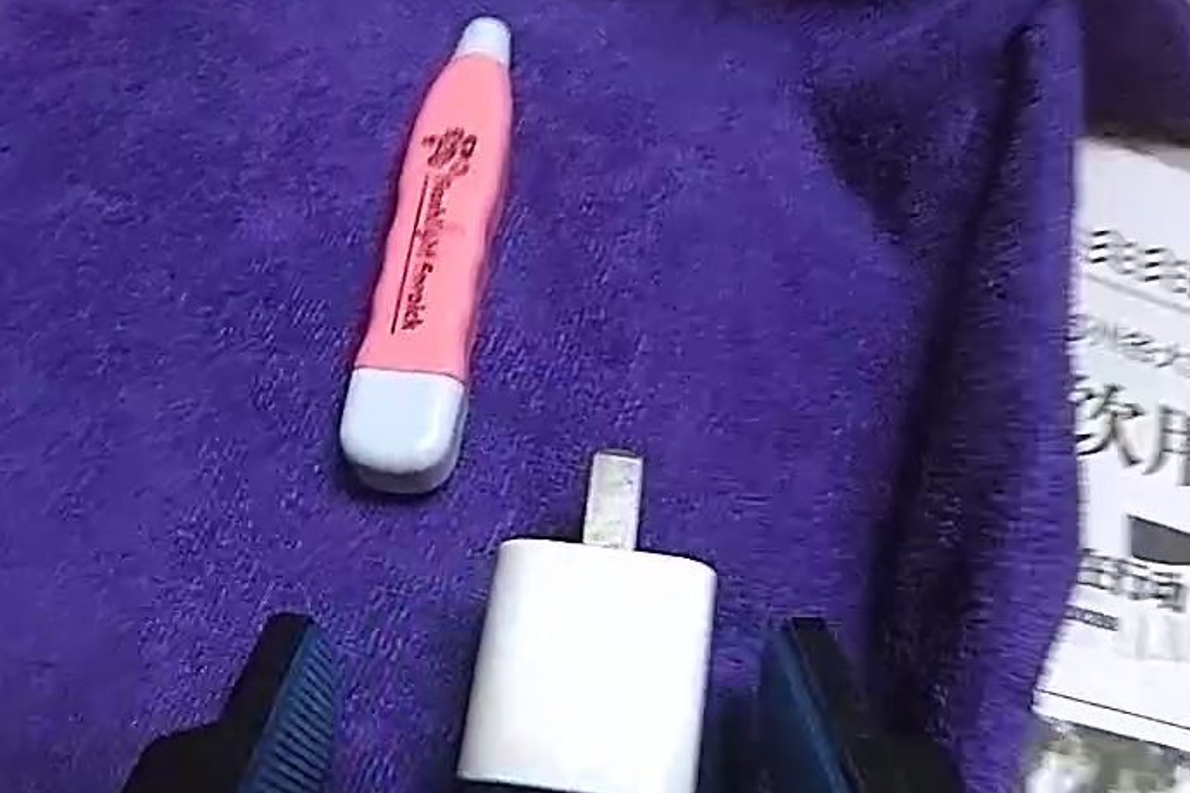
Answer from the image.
If this picture were rotated 90 degrees clockwise, which of the white plug charger located at [594, 678] or the pink pen-shaped stick located at [430, 230] would be further left?
Answer: the white plug charger
With image rows numbered from the top starting at zero, is the row number of the white plug charger located at [594, 678] smaller than that of the pink pen-shaped stick located at [430, 230]?
Answer: no
